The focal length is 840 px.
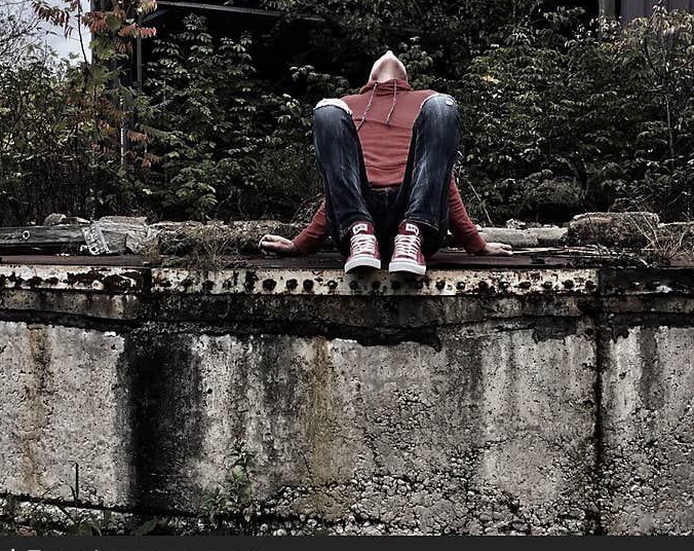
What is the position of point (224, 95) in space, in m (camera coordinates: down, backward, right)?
(-2.10, -9.76, -1.43)

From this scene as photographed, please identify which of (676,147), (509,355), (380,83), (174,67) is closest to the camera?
(509,355)

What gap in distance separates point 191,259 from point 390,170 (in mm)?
883

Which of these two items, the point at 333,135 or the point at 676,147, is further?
the point at 676,147

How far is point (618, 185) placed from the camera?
7396mm

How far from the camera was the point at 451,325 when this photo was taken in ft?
10.1

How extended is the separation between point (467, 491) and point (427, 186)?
45.6 inches

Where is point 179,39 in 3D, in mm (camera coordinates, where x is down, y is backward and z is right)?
(-2931, -10436, -2085)

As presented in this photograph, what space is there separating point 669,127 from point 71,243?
527 centimetres

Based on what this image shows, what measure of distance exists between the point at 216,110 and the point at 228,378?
668 centimetres

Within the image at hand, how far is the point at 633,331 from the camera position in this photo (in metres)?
3.05

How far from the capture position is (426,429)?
3.11 metres

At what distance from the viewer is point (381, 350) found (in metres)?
3.11

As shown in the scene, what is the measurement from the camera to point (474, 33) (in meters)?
10.1

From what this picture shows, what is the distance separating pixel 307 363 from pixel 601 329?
110 centimetres

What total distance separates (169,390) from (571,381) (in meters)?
1.51

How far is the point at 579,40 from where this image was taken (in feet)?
29.2

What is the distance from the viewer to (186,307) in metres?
3.22

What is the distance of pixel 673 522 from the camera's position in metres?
3.09

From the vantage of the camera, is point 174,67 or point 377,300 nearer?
point 377,300

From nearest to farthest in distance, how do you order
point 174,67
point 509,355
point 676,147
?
point 509,355
point 676,147
point 174,67

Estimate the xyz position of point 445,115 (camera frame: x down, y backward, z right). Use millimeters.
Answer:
(-624, -3240, 383)

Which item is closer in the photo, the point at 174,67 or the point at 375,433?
the point at 375,433
